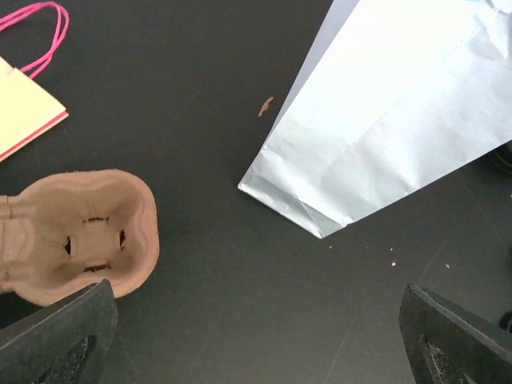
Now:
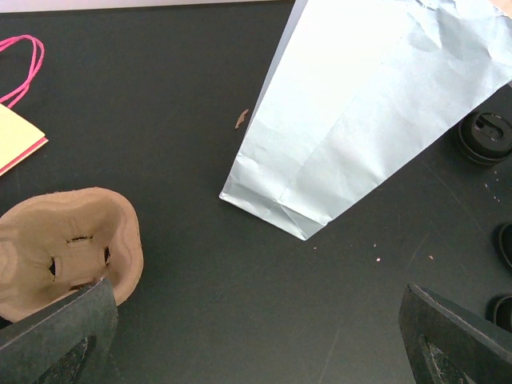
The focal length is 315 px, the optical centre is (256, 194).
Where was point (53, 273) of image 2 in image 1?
[68, 252]
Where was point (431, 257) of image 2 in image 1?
[448, 265]
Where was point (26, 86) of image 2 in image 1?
[48, 56]
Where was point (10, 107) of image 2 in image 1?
[32, 78]
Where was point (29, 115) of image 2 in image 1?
[50, 87]
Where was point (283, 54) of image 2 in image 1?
[327, 49]
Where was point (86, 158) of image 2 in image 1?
[105, 136]
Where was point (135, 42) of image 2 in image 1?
[161, 17]
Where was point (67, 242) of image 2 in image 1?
[83, 222]
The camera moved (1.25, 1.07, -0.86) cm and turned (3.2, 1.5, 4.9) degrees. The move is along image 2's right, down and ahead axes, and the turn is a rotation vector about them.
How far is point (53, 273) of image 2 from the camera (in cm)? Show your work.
Match in image 1: (68, 252)
Lens distortion: small
Without the rotation = (68, 252) rotated by (-3.2, -1.5, -4.9) degrees = (61, 288)
Shift in y = 288 − 273 = 15 px
Pixels from centre = 288 − 194 = 94 px
Depth = (focal length × move down − pixels from centre × move ahead) ÷ shift = (315 × 1.07 − 94 × (-0.86)) ÷ 15 = (337.05 − (-80.84)) ÷ 15 = 417.89 ÷ 15 = 27.9 cm
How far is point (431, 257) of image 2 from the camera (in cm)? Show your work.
Match in image 1: (448, 265)
Lens distortion: small
Without the rotation = (448, 265) rotated by (-3.2, -1.5, -4.9) degrees = (445, 266)
Shift in x = 445 − 431 = 14 px
Pixels from centre = 445 − 256 = 189 px
Depth = (focal length × move right − pixels from centre × move ahead) ÷ shift = (315 × 1.25 − 189 × (-0.86)) ÷ 14 = (393.75 − (-162.54)) ÷ 14 = 556.29 ÷ 14 = 39.7 cm
